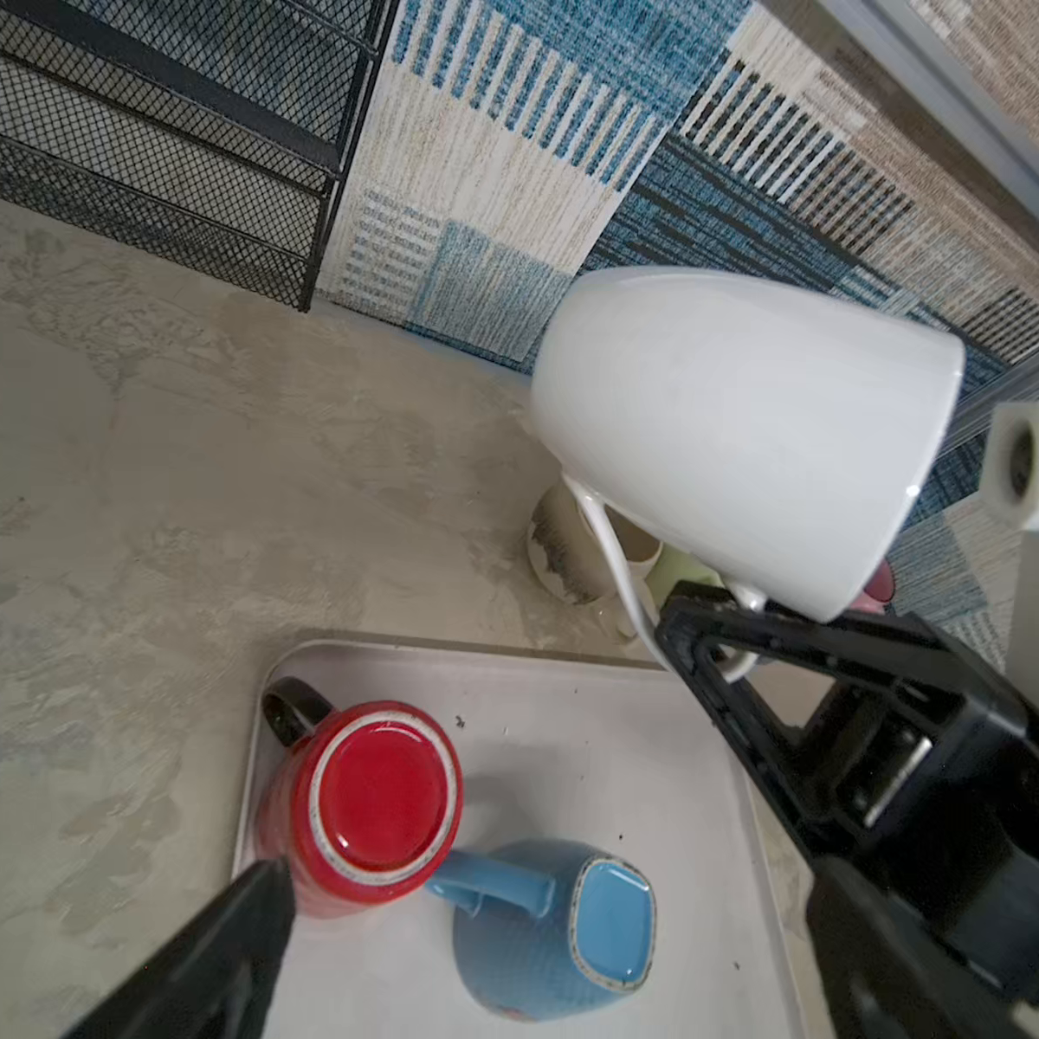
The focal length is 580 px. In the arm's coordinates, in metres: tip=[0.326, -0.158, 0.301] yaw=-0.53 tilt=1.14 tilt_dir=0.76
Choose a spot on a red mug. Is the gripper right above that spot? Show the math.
Red mug: at (362, 803)
Going straight down, the gripper lands at: (268, 894)
Gap right in the picture ≈ 0.017 m
Gap up in the picture ≈ 0.030 m
Picture right, in the arm's axes = (cos(yaw), sin(yaw)) = (cos(-0.53), sin(-0.53)) = (0.863, -0.506)
Picture up, in the arm's axes = (-sin(yaw), cos(yaw)) = (0.506, 0.863)
Move = gap right × picture right + gap up × picture up = 0.017 × (0.863, -0.506) + 0.030 × (0.506, 0.863) = (0.030, 0.017) m
New position = tip + move = (0.326, -0.158) + (0.030, 0.017) = (0.356, -0.141) m
Length of the move = √(0.030² + 0.017²) = 0.034 m
Lined up (within 0.02 m)? 0.034 ≥ 0.02, so no
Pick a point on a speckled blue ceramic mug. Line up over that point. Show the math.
Speckled blue ceramic mug: at (552, 928)
Going straight down, the gripper lands at: (268, 894)
Gap right in the picture ≈ 0.116 m
Gap up in the picture ≈ -0.014 m
Picture right, in the arm's axes = (cos(yaw), sin(yaw)) = (cos(-0.53), sin(-0.53)) = (0.863, -0.506)
Picture up, in the arm's axes = (-sin(yaw), cos(yaw)) = (0.506, 0.863)
Move = gap right × picture right + gap up × picture up = 0.116 × (0.863, -0.506) + (-0.014) × (0.506, 0.863) = (0.093, -0.071) m
New position = tip + move = (0.326, -0.158) + (0.093, -0.071) = (0.419, -0.229) m
Length of the move = √(0.093² + (-0.071)²) = 0.117 m
Lined up before moving (within 0.02 m)? 0.117 ≥ 0.02, so no
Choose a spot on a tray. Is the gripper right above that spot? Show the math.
Tray: at (593, 755)
Going straight down, the gripper lands at: (268, 894)
Gap right in the picture ≈ 0.196 m
Gap up in the picture ≈ 0.081 m
Picture right, in the arm's axes = (cos(yaw), sin(yaw)) = (cos(-0.53), sin(-0.53)) = (0.863, -0.506)
Picture up, in the arm's axes = (-sin(yaw), cos(yaw)) = (0.506, 0.863)
Move = gap right × picture right + gap up × picture up = 0.196 × (0.863, -0.506) + 0.081 × (0.506, 0.863) = (0.210, -0.029) m
New position = tip + move = (0.326, -0.158) + (0.210, -0.029) = (0.536, -0.187) m
Length of the move = √(0.210² + (-0.029)²) = 0.212 m
Lined up (within 0.02 m)? 0.212 ≥ 0.02, so no
